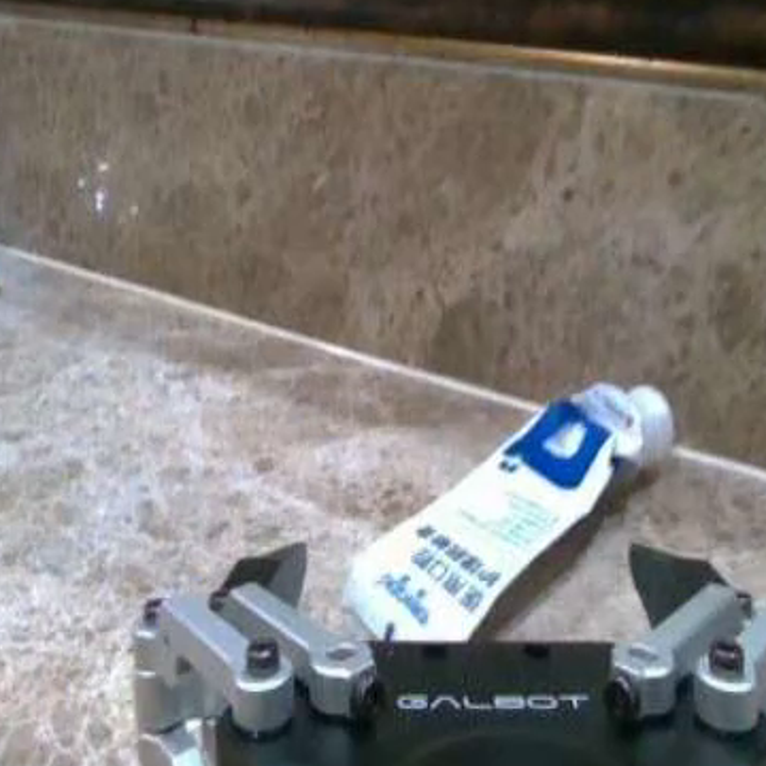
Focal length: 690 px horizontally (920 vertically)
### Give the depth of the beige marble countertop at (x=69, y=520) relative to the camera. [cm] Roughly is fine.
Close to 28 cm.

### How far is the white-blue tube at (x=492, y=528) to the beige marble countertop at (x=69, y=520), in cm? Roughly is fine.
Straight line: 17 cm.

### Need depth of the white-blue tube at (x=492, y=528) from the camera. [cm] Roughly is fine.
25 cm, roughly.

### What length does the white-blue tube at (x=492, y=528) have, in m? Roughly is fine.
0.15 m, roughly.

